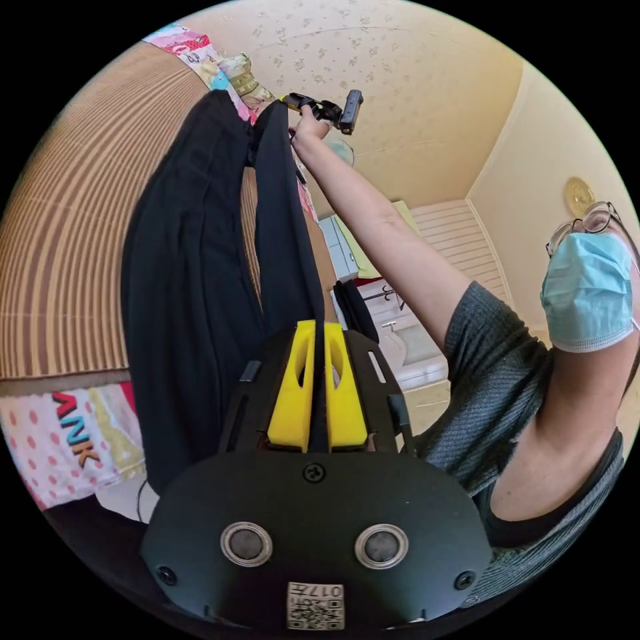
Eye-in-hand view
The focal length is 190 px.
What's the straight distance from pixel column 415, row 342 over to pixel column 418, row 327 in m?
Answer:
0.23 m
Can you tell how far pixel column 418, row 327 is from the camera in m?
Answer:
2.50 m
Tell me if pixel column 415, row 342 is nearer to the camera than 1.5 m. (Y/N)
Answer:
N
